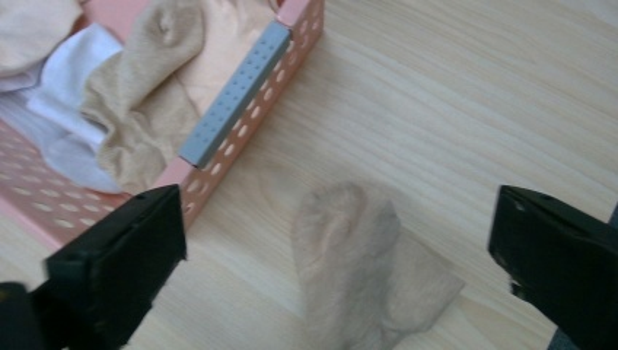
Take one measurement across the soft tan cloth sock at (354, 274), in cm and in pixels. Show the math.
Actual size: about 8.2 cm
Edges: (306, 318), (400, 233)
Size in pixels = sqrt((400 - 306)^2 + (318 - 233)^2) = 127 px
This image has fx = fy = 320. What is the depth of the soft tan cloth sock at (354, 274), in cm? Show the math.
Distance from the camera = focal length * actual size / size in pixels = 320 * 8.2 / 127 = 20.7 cm
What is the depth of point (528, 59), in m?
0.23
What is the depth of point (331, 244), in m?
0.20
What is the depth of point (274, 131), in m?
0.23
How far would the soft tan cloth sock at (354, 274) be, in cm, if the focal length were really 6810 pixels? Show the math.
Distance from the camera = focal length * actual size / size in pixels = 6810 * 8.2 / 127 = 439.7 cm
